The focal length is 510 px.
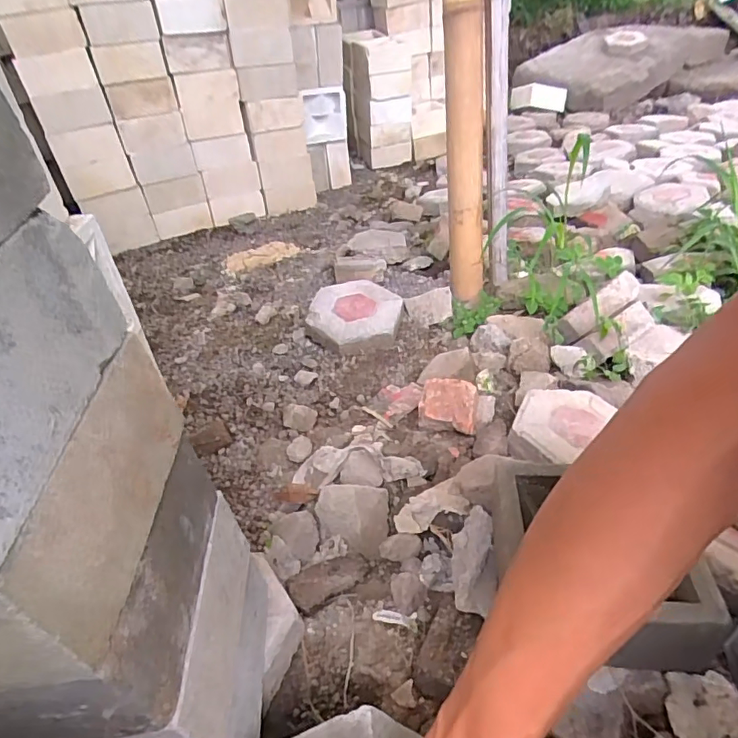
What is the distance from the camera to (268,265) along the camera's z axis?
145.7 cm

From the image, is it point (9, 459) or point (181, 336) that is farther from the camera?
point (181, 336)

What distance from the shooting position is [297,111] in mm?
1714

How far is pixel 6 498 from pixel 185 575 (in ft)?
0.64

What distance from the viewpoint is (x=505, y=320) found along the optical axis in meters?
1.06

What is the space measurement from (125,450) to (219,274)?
116.6 centimetres

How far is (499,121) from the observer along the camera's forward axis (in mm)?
1100

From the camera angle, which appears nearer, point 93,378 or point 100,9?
point 93,378

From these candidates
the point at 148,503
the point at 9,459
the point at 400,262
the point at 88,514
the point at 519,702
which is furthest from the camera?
the point at 400,262

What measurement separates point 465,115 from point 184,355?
78.3 cm

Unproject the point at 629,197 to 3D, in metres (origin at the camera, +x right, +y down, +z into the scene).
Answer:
(0.851, -0.560, 1.685)

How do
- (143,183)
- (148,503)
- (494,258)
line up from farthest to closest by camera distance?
(143,183), (494,258), (148,503)

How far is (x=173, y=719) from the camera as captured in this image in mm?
354

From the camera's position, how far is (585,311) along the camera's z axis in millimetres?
1012

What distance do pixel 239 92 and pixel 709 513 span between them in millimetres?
1628

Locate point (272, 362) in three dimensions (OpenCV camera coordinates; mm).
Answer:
(-201, -13, 1076)

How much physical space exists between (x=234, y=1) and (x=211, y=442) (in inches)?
48.38

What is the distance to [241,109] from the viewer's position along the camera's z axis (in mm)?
1542

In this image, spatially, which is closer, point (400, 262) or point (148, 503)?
point (148, 503)

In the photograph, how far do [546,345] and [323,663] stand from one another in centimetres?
68.0

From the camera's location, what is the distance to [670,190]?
163.0 cm

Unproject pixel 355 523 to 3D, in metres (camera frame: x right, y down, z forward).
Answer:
(-0.018, 0.215, 0.717)

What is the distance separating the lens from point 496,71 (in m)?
1.08
